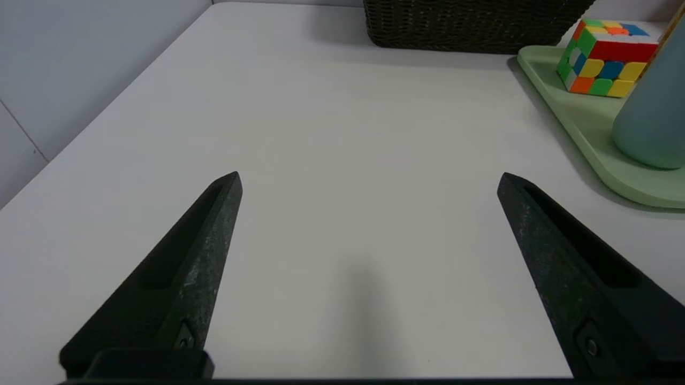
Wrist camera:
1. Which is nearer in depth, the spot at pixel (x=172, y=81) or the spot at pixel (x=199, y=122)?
the spot at pixel (x=199, y=122)
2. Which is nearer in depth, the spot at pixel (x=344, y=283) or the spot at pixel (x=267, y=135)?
the spot at pixel (x=344, y=283)
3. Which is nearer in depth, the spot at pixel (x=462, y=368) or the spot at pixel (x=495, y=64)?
the spot at pixel (x=462, y=368)
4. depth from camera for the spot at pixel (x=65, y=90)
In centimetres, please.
29 centimetres
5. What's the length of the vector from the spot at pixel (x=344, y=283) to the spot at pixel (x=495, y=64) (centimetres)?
33 centimetres
